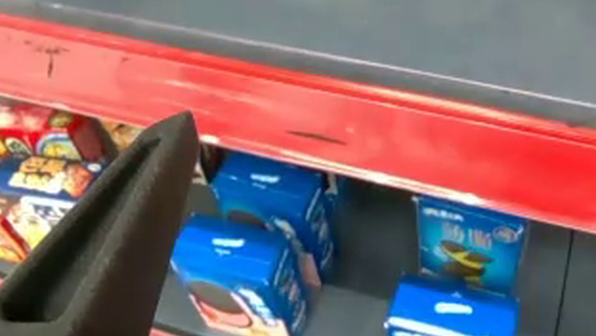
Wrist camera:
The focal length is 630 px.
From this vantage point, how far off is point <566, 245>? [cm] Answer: Estimated at 64.8 cm.
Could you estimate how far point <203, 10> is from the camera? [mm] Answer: It's about 298 mm away.
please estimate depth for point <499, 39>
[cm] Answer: 25.4 cm from the camera.
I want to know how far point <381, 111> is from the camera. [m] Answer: Its depth is about 0.255 m.
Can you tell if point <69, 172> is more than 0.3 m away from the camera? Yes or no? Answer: Yes
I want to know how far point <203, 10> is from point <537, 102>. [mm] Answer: roughly 158 mm
